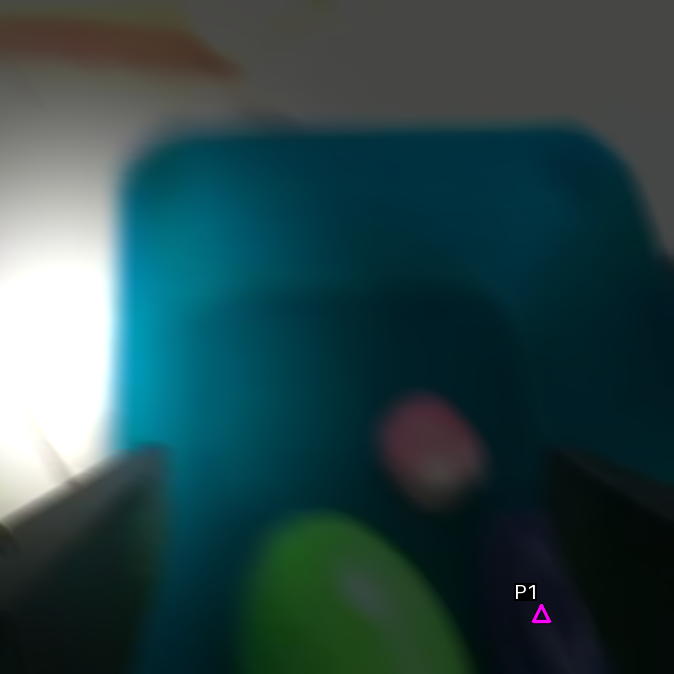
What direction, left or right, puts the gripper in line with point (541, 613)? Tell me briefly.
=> Right, as far as I can tell.
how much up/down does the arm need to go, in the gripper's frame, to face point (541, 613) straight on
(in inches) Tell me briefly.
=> About 2.6 in down.
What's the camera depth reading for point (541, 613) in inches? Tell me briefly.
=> That's 6.7 in.
